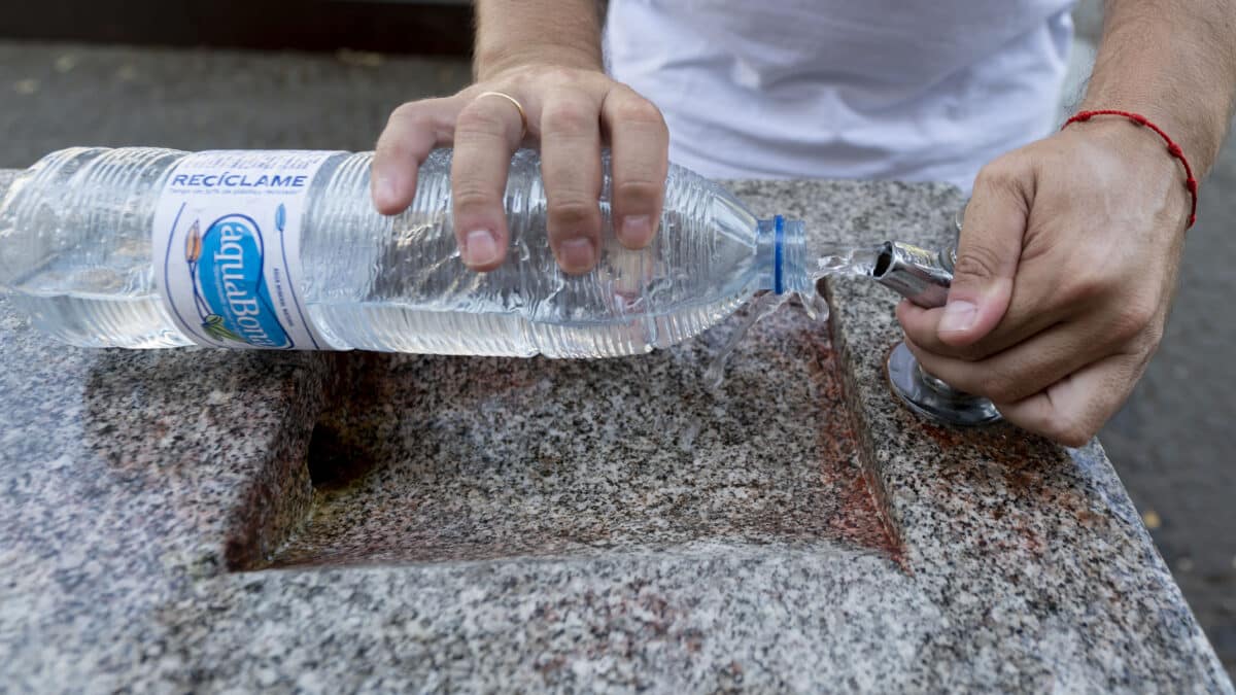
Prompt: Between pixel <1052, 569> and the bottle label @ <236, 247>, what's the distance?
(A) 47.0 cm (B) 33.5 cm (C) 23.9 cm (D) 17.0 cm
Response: B

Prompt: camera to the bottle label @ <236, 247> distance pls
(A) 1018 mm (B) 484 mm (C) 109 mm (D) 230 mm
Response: B

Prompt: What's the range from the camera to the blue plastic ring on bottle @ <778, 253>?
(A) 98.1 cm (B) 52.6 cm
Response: B

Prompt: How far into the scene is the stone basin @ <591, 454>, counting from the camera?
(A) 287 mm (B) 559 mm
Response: B

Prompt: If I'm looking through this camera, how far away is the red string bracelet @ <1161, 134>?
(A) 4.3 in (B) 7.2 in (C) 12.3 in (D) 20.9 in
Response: D

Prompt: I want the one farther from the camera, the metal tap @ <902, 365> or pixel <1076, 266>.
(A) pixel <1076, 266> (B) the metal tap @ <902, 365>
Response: B

